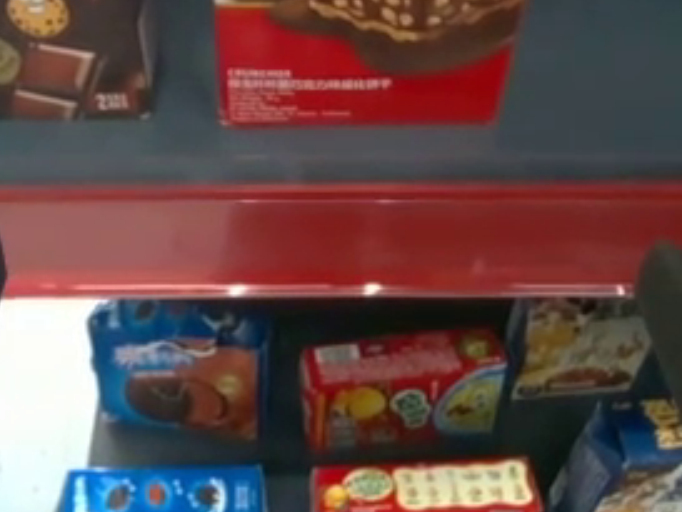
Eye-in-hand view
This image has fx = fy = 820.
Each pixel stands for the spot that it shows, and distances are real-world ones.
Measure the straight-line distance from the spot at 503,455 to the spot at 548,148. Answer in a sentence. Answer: Taking depth into account, the spot at 503,455 and the spot at 548,148 are 37.1 cm apart.
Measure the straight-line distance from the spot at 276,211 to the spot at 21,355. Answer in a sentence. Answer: Taking depth into account, the spot at 276,211 and the spot at 21,355 are 106.0 cm apart.
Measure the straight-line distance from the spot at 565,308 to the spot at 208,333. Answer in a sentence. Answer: Taking depth into account, the spot at 565,308 and the spot at 208,333 are 24.3 cm apart.
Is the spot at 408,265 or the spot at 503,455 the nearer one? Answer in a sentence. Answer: Weighing the spot at 408,265 against the spot at 503,455 for camera distance, the nearer is the spot at 408,265.
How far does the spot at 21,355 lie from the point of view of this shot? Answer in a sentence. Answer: The depth of the spot at 21,355 is 120.6 cm.
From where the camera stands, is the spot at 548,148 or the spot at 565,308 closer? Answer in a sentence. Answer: Of the spot at 548,148 and the spot at 565,308, the shallower in depth is the spot at 548,148.
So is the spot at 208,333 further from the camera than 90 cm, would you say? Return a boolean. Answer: false
